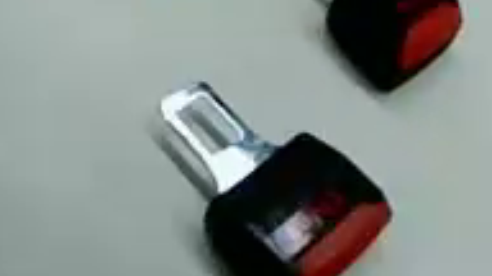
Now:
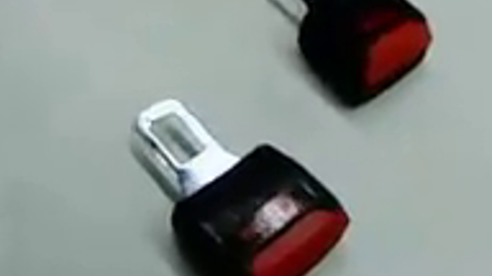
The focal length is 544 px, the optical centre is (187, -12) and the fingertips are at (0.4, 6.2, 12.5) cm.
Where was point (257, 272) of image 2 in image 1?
[304, 271]
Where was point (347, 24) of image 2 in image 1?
[381, 4]
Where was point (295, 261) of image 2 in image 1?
[340, 259]
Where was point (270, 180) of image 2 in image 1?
[313, 172]
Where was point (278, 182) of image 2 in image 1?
[321, 174]
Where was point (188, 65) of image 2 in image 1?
[211, 46]
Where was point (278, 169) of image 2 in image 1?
[320, 160]
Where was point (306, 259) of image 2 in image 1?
[350, 255]
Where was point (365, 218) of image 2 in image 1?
[405, 211]
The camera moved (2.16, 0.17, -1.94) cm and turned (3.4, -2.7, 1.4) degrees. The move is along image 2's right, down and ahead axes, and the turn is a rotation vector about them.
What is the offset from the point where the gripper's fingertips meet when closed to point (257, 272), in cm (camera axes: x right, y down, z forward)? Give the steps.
Same point in image 1: (304, 271)
Lens distortion: too large to triangulate
Depth by eye ≈ 15.7 cm
Right of the camera ≈ 2.2 cm
Down from the camera ≈ 9.2 cm
Offset = (right, down, depth) - fingertips = (2.2, 9.2, 15.7) - (0.4, 6.2, 12.5) = (1.8, 3.0, 3.2) cm
Would the fingertips close on that exact spot? no
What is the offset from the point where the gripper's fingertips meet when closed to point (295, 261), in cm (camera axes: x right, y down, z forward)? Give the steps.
Same point in image 1: (340, 259)
Lens distortion: too large to triangulate
Depth by eye ≈ 16.4 cm
Right of the camera ≈ 3.6 cm
Down from the camera ≈ 9.2 cm
Offset = (right, down, depth) - fingertips = (3.6, 9.2, 16.4) - (0.4, 6.2, 12.5) = (3.2, 3.0, 3.9) cm
Would the fingertips close on that exact spot? no
